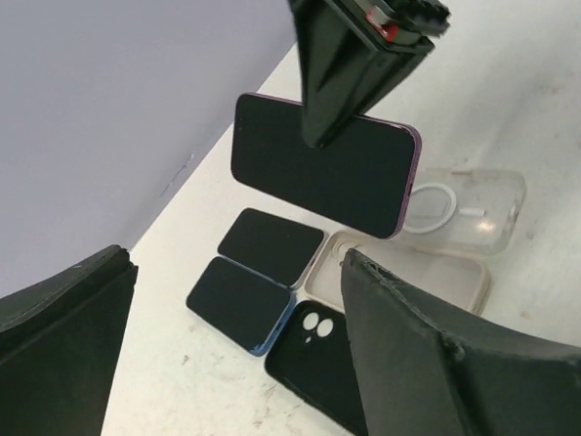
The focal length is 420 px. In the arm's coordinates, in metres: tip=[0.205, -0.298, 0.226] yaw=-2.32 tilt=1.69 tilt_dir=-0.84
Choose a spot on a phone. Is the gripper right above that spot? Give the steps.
Phone: at (349, 179)
Where the gripper would land: below the picture
Error right in the picture ≈ 0.023 m
Error up in the picture ≈ 0.113 m
Picture right, in the arm's axes = (cos(yaw), sin(yaw)) = (cos(-2.32), sin(-2.32)) = (-0.681, -0.732)
Picture up, in the arm's axes = (-sin(yaw), cos(yaw)) = (0.732, -0.681)
Move = error right × picture right + error up × picture up = 0.023 × (-0.681, -0.732) + 0.113 × (0.732, -0.681) = (0.067, -0.094) m
Goal = tip + move = (0.205, -0.298) + (0.067, -0.094) = (0.272, -0.392) m
Length of the move = √(0.067² + (-0.094)²) = 0.115 m
Lined up (within 0.02 m)? 0.115 ≥ 0.02, so no
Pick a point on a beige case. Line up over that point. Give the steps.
Beige case: at (452, 277)
Where the gripper would land: below the picture
Error right in the picture ≈ 0.046 m
Error up in the picture ≈ 0.104 m
Picture right, in the arm's axes = (cos(yaw), sin(yaw)) = (cos(-2.32), sin(-2.32)) = (-0.681, -0.732)
Picture up, in the arm's axes = (-sin(yaw), cos(yaw)) = (0.732, -0.681)
Move = error right × picture right + error up × picture up = 0.046 × (-0.681, -0.732) + 0.104 × (0.732, -0.681) = (0.045, -0.104) m
Goal = tip + move = (0.205, -0.298) + (0.045, -0.104) = (0.250, -0.402) m
Length of the move = √(0.045² + (-0.104)²) = 0.113 m
Lined up to begin with (within 0.02 m)? 0.113 ≥ 0.02, so no
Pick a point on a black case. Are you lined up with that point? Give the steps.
Black case: at (311, 367)
Where the gripper would land: below the picture
Error right in the picture ≈ -0.084 m
Error up in the picture ≈ 0.072 m
Picture right, in the arm's axes = (cos(yaw), sin(yaw)) = (cos(-2.32), sin(-2.32)) = (-0.681, -0.732)
Picture up, in the arm's axes = (-sin(yaw), cos(yaw)) = (0.732, -0.681)
Move = error right × picture right + error up × picture up = -0.084 × (-0.681, -0.732) + 0.072 × (0.732, -0.681) = (0.110, 0.012) m
Goal = tip + move = (0.205, -0.298) + (0.110, 0.012) = (0.315, -0.286) m
Length of the move = √(0.110² + 0.012²) = 0.111 m
Lined up (within 0.02 m)? 0.111 ≥ 0.02, so no
